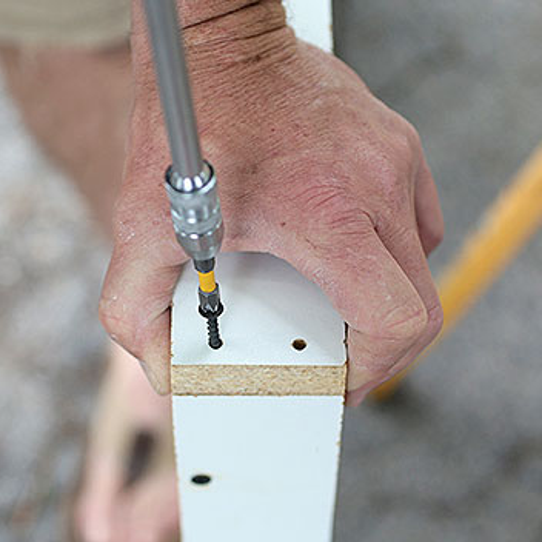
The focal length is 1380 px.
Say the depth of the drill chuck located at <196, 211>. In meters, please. 0.413 m
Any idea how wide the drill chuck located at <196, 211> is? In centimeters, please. 1.5 cm
